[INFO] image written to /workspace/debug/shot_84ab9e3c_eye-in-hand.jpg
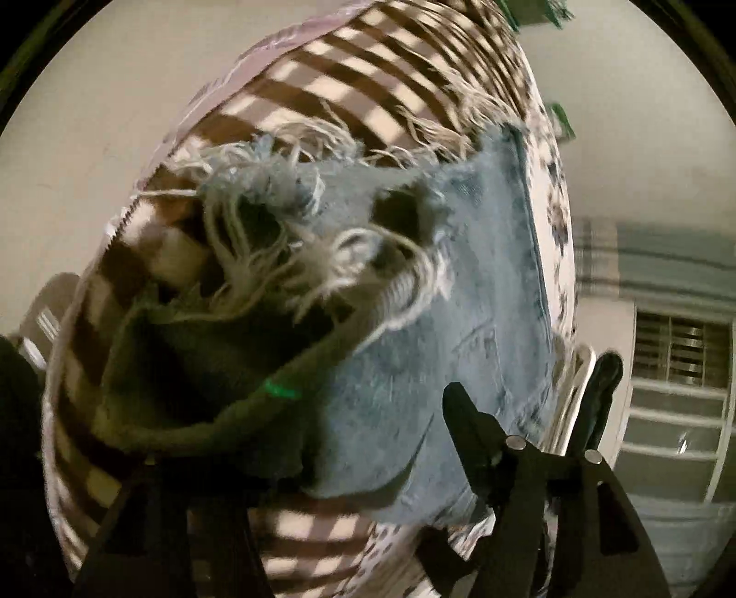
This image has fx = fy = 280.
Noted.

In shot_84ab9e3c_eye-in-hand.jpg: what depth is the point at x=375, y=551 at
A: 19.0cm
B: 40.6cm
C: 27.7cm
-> A
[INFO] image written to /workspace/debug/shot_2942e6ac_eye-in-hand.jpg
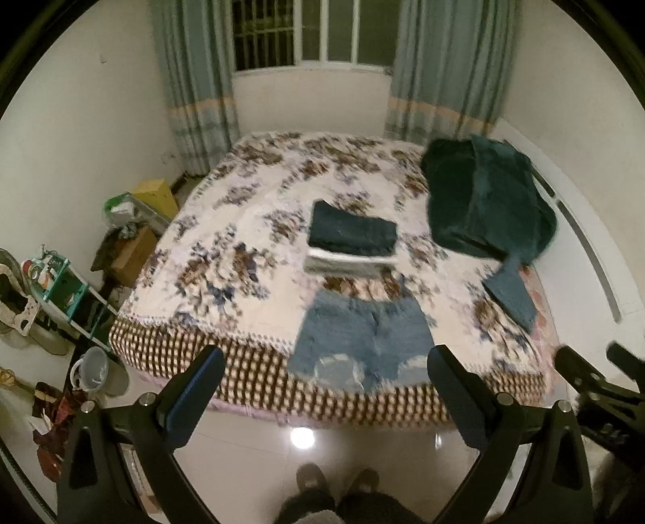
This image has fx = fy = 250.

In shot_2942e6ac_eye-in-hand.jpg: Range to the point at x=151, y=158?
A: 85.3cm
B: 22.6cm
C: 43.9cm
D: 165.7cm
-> D
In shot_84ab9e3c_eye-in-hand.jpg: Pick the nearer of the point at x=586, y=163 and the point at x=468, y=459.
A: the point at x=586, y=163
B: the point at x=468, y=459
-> B
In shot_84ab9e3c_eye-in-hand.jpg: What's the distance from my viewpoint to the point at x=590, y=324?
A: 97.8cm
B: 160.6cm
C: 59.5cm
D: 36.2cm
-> B
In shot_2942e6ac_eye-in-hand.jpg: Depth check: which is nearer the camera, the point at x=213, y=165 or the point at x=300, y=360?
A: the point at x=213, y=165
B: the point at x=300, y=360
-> B
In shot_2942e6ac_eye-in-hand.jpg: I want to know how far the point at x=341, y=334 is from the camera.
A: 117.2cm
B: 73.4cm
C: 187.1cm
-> B
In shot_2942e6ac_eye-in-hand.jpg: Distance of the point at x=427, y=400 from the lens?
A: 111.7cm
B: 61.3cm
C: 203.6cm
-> B
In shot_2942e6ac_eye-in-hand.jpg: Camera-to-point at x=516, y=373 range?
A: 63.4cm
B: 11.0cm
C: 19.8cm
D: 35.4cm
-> A
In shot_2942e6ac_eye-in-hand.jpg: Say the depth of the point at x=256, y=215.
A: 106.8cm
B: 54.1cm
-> A
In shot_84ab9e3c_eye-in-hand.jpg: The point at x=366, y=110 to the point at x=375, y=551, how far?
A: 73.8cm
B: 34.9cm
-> B
